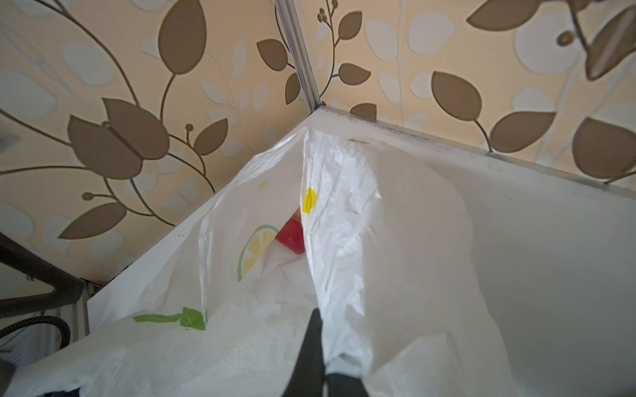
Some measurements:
The spot at pixel (343,337) to the spot at pixel (273,374), how far in mm?
Answer:
approx. 283 mm
camera to the spot at pixel (273,374) longer than camera to the spot at pixel (528,82)? (Y/N)
Answer:
N
between the spot at pixel (100,85) and the spot at pixel (343,337) which is further from camera
Answer:
the spot at pixel (100,85)
Length of the straight line joining the spot at pixel (319,284) and the spot at pixel (569,363) in mm?
Answer:
approx. 316 mm
Which has the lower depth value, the spot at pixel (88,113) or the spot at pixel (569,363)?
Answer:
the spot at pixel (569,363)
